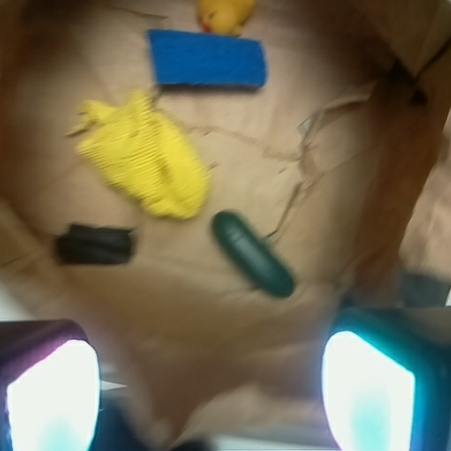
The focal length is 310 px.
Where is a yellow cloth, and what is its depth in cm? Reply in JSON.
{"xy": [143, 154], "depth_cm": 16.7}
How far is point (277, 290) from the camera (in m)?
0.199
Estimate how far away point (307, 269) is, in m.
0.220
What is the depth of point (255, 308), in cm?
20.8
